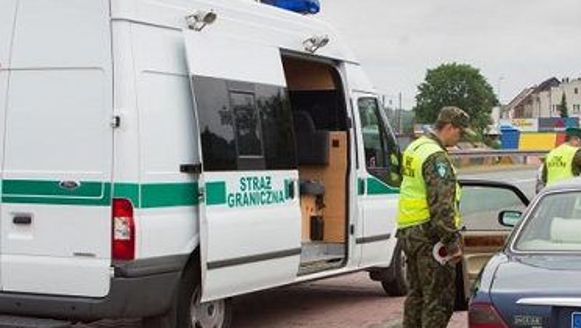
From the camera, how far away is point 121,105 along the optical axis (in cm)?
624

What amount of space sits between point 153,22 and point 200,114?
0.66 m

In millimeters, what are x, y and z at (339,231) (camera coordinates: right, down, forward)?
(443, 612, 9094)

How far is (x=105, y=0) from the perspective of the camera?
250 inches

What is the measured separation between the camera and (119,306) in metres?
6.21

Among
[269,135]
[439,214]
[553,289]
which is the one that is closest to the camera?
[553,289]

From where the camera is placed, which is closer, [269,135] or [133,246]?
[133,246]

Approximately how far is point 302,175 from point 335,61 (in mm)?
1186

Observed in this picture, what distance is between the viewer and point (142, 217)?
20.5 ft

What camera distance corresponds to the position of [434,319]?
630cm

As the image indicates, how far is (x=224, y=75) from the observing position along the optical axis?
707cm

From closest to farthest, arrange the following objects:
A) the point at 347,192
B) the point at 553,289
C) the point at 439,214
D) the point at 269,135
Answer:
the point at 553,289, the point at 439,214, the point at 269,135, the point at 347,192

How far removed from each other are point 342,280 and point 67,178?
5.03m

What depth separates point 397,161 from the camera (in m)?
9.43

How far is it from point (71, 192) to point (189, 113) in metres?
0.93

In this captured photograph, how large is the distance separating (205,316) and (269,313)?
6.10 ft

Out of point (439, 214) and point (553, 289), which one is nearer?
point (553, 289)

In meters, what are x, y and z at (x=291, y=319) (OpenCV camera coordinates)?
(0.01, 1.30, 8.45)

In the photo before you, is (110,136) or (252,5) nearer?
(110,136)

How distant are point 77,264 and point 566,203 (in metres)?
2.98

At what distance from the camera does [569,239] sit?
533 cm

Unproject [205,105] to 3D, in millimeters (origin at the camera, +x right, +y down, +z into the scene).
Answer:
(-564, -389, 6817)

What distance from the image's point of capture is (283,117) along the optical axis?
25.2 feet
